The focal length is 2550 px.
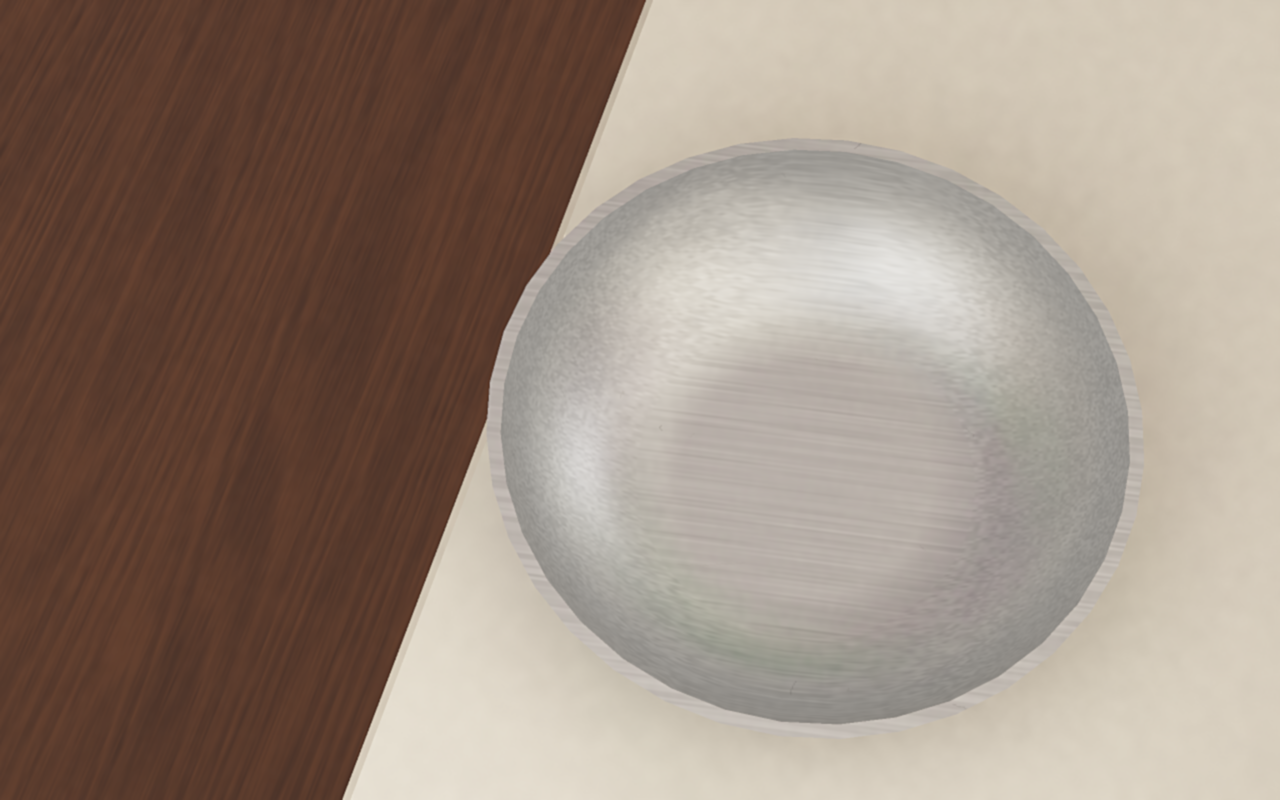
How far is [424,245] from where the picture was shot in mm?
1355

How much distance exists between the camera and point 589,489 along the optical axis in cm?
56.0

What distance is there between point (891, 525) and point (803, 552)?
0.021m

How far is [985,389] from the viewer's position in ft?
1.880

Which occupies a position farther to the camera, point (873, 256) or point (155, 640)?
point (155, 640)

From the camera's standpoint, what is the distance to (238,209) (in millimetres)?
1363

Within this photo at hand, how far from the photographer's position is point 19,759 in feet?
4.051

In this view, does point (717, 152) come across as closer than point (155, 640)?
Yes

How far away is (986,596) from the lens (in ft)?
1.805

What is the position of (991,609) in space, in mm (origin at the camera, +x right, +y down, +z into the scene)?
(75, 45, 547)

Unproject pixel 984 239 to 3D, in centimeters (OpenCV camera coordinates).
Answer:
(7.7, -3.6, 56.9)

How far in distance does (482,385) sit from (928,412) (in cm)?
76.1

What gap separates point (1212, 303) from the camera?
59.2 centimetres

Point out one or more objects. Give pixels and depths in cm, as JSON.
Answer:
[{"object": "bowl", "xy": [815, 438], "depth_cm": 57.2}]

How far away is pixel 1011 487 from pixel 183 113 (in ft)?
2.970

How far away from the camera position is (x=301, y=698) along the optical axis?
1.249 meters

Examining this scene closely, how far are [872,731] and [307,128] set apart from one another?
92.6 cm
